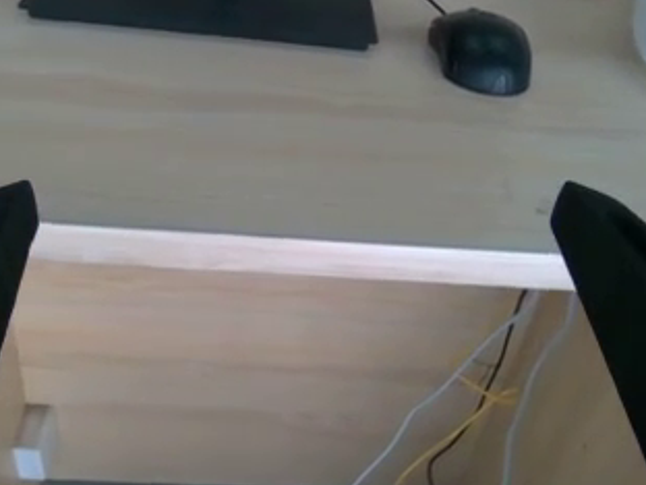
Input: Is the mouse under 12 centimeters wide?
Output: yes
Input: what sideways direction should the mouse move in to be centred in the image horizontally?
Output: left
